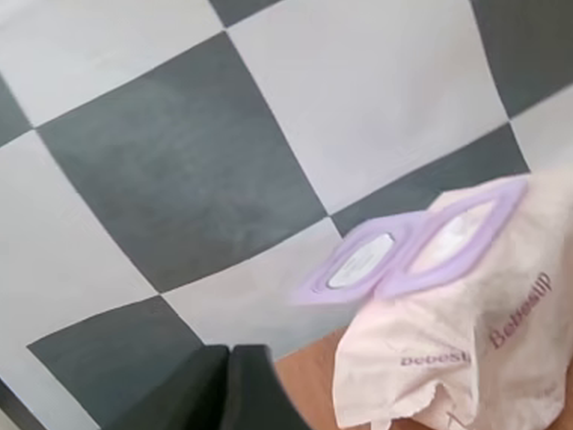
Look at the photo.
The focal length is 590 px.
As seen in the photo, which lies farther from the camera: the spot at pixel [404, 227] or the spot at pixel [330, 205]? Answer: spot at pixel [330, 205]
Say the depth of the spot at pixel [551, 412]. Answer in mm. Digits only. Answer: 272
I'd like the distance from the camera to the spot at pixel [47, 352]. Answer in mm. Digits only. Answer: 487
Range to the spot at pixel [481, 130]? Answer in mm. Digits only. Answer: 437
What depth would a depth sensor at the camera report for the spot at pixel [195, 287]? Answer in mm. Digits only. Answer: 461
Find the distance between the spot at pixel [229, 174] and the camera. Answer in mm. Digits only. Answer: 437
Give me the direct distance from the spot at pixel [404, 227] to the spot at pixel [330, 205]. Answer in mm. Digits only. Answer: 78
